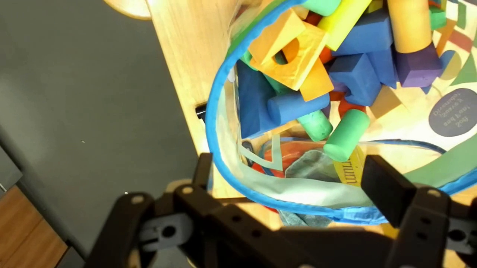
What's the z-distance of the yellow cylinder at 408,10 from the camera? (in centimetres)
Somewhere near 31.8 centimetres.
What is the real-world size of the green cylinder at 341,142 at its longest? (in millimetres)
close to 83 millimetres
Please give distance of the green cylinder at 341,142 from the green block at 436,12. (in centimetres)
Estimated: 19.4 centimetres.
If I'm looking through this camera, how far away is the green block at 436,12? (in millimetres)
Close to 334 millimetres.
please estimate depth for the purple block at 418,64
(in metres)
I'd say 0.352 metres.
